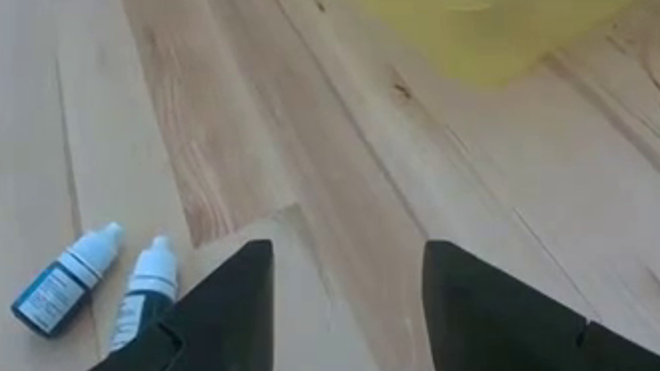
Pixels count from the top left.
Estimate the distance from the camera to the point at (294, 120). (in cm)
Roughly 27.4 cm.
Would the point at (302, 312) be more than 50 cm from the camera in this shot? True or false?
False.
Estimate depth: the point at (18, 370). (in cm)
Around 23.3 cm.
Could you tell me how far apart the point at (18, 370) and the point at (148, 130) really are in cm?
Somewhere around 11.4 cm.
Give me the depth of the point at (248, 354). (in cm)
I'd say 7.9 cm.
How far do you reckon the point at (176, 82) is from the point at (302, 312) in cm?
About 14.2 cm apart.
